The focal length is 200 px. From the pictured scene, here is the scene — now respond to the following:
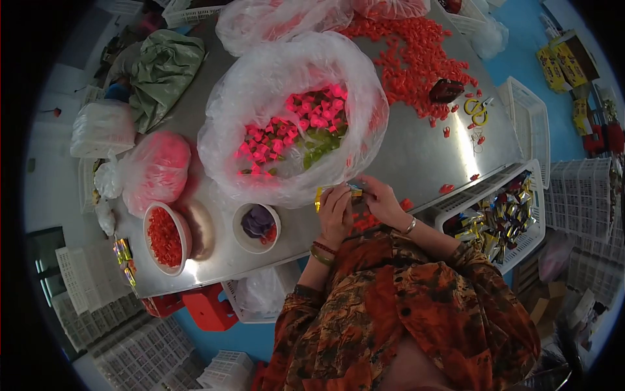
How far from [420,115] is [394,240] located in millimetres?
429

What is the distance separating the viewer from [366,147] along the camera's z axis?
1.781 feet

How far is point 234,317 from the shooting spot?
101.5 centimetres

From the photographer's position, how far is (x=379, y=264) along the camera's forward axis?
0.387 metres

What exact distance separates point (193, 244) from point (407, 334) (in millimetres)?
851

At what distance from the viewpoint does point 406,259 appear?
0.385 meters

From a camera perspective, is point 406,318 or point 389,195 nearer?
point 406,318

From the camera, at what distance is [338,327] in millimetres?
241

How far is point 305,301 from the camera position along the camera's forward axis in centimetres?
39.6

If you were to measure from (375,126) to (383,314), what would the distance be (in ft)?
1.497

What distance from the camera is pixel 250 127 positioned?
584 millimetres

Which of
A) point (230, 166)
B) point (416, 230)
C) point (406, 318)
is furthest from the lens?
point (230, 166)

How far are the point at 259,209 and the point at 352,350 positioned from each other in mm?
518

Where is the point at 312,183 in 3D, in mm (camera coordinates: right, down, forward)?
(-59, -49, 611)

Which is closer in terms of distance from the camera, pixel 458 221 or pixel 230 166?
pixel 230 166

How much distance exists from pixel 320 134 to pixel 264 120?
177 millimetres

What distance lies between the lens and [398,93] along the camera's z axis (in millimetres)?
564

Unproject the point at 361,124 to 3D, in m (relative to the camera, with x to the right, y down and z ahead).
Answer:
(0.081, -0.205, 0.514)

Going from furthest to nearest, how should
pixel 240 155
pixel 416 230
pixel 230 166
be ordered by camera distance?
pixel 240 155 → pixel 230 166 → pixel 416 230

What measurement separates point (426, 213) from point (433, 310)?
60.3cm

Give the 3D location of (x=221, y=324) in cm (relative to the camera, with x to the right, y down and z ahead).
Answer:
(-65.9, 75.0, 90.0)

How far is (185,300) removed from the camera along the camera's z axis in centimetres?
93.4

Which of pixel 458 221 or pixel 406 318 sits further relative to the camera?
pixel 458 221
